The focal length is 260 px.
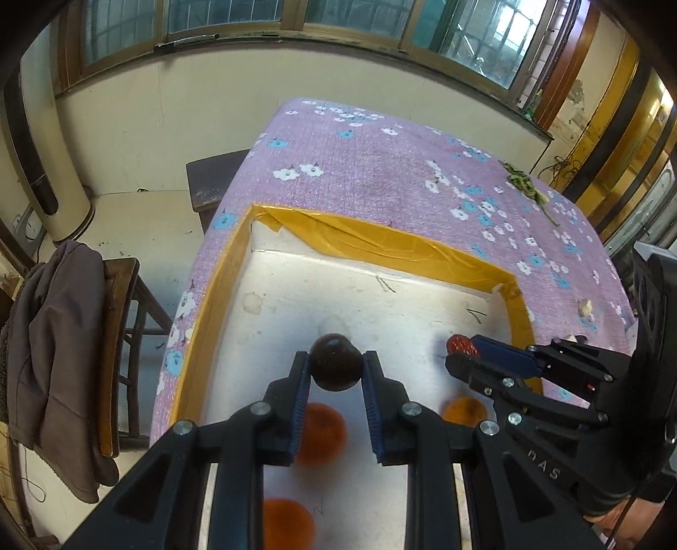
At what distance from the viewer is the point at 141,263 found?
971 millimetres

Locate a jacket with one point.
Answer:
(55, 359)

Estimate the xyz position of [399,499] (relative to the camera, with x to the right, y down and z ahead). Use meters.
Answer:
(0.040, 0.128, 0.119)

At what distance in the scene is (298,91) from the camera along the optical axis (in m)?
0.831

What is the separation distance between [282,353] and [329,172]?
210 millimetres

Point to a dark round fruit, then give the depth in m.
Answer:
[336,361], 0.114 m

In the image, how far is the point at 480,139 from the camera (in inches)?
37.93

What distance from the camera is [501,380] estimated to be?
116 mm

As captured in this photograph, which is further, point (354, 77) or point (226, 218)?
point (354, 77)

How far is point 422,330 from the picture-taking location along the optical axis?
186mm

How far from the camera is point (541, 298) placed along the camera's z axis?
246 mm

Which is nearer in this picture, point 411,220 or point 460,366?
point 460,366

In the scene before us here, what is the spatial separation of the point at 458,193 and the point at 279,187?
0.234m

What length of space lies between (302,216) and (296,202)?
7.6 centimetres

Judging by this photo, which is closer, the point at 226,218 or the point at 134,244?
the point at 226,218

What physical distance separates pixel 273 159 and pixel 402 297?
208 millimetres

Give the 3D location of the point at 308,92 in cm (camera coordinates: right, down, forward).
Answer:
(-10.6, -81.6, 83.9)

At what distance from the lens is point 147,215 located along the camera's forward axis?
110.6 centimetres

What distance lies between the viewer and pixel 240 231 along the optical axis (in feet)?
0.475
